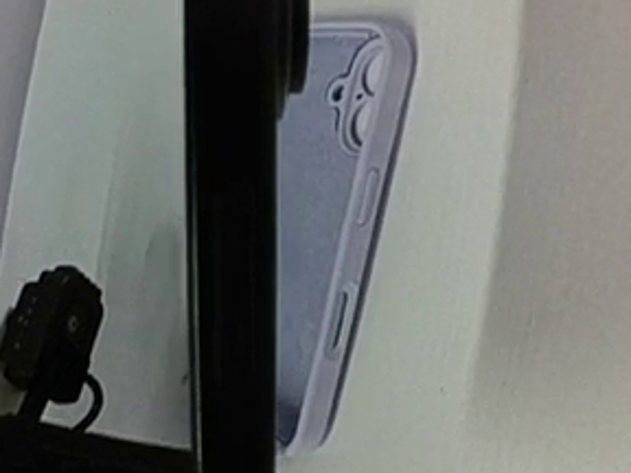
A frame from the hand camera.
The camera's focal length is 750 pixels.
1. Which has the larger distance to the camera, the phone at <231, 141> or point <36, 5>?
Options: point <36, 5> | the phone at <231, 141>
point <36, 5>
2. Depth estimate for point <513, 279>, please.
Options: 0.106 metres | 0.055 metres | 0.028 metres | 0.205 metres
0.205 metres
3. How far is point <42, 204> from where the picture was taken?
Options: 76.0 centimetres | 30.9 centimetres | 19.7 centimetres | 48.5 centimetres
48.5 centimetres
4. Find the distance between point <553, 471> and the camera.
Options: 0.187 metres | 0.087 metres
0.187 metres
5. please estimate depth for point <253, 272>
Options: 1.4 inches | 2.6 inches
2.6 inches
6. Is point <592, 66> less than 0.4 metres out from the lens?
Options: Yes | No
Yes
